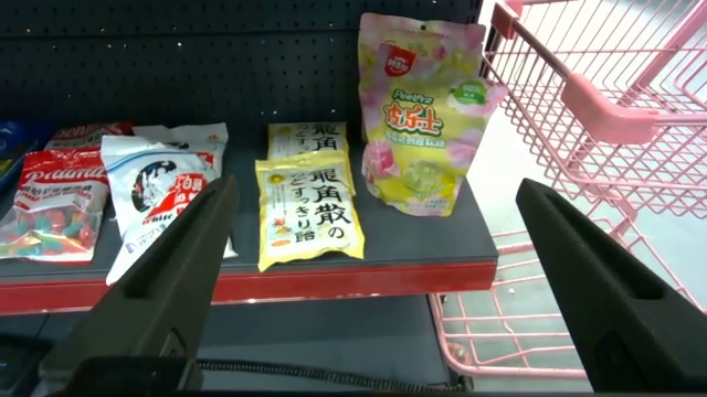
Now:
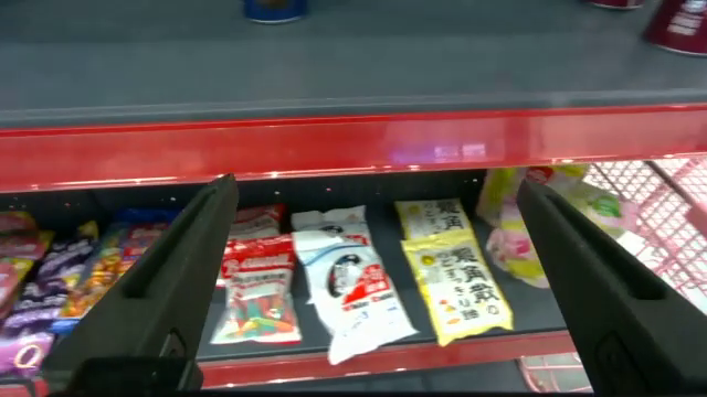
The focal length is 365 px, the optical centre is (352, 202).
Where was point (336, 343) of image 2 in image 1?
[118, 260]
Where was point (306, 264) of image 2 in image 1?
[108, 170]
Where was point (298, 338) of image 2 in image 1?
[89, 258]
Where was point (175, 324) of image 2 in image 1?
on the gripper
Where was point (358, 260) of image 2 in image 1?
[172, 168]
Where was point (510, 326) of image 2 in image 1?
[360, 254]
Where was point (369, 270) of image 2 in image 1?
[182, 179]
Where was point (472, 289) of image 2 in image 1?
[319, 210]
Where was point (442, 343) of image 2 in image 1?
[261, 268]
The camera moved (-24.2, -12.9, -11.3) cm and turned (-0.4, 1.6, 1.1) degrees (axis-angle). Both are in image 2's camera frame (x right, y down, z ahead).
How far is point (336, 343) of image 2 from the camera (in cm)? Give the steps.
Match in image 1: (118, 260)
Lens distortion: small
Without the rotation = (118, 260) rotated by (0.4, -1.6, -1.1) degrees = (105, 263)
Disparity in x = 105 - 336 = -231 px
Pixels from centre = 105 - 352 = -247 px
Depth = (focal length * move right - pixels from centre * move ahead) / disparity = (365 * (-24.2) - (-247) * (-11.3)) / (-231) = (-8833 - 2791.1) / (-231) = -11624.1 / (-231) = 50.3 cm
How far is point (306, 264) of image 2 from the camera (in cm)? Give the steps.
Match in image 1: (108, 170)
Lens distortion: small
Without the rotation = (108, 170) rotated by (0.4, -1.6, -1.1) degrees = (92, 172)
Disparity in x = 92 - 306 = -214 px
Pixels from centre = 92 - 352 = -260 px
Depth = (focal length * move right - pixels from centre * move ahead) / disparity = (365 * (-24.2) - (-260) * (-11.3)) / (-214) = (-8833 - 2938) / (-214) = -11771 / (-214) = 55.0 cm
